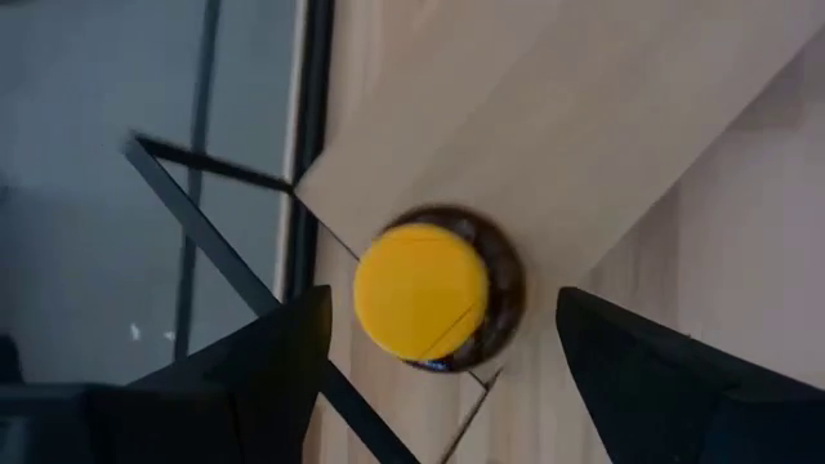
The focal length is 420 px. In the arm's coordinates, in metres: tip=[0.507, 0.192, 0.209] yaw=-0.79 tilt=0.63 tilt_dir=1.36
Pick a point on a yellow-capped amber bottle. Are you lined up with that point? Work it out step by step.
Yellow-capped amber bottle: pixel (432, 289)
Where the gripper would land if it went straight down: (478, 308)
Offset right in the picture ≈ -0.014 m
Offset up in the picture ≈ 0.006 m
Picture right, in the arm's axes = (cos(yaw), sin(yaw)) = (cos(-0.79), sin(-0.79)) = (0.704, -0.710)
Picture up, in the arm's axes = (-sin(yaw), cos(yaw)) = (0.710, 0.704)
Move = offset right × picture right + offset up × picture up = -0.014 × (0.704, -0.710) + 0.006 × (0.710, 0.704) = (-0.006, 0.014) m
Goal = tip + move = (0.507, 0.192) + (-0.006, 0.014) = (0.501, 0.206) m
Length of the move = √((-0.006)² + 0.014²) = 0.015 m
Lined up (within 0.02 m)? 0.015 < 0.02, so yes
